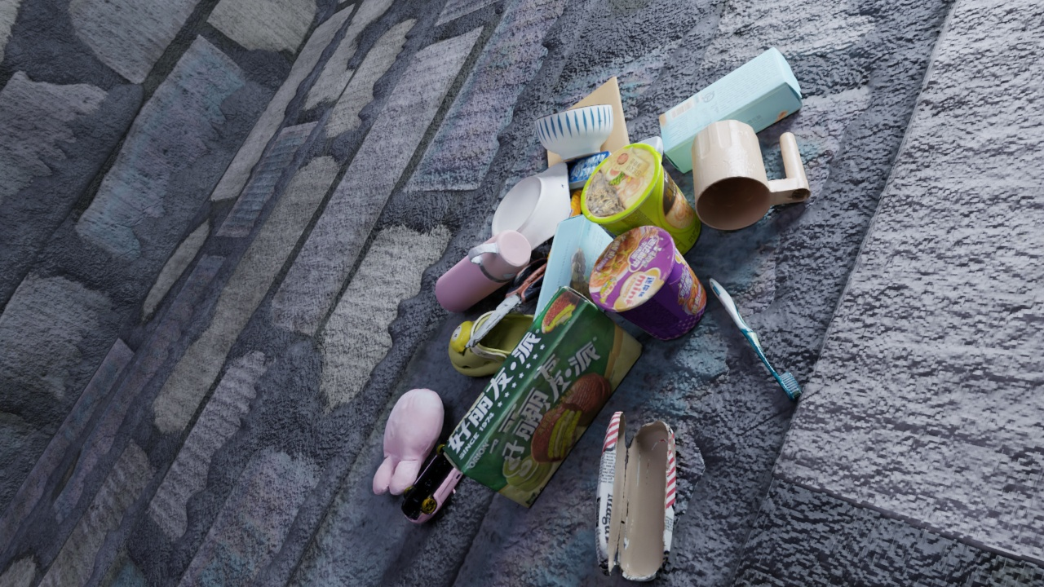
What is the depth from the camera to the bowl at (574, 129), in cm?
111.3
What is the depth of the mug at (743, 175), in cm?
86.8
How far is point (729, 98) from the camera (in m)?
0.928
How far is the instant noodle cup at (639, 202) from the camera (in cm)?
90.5
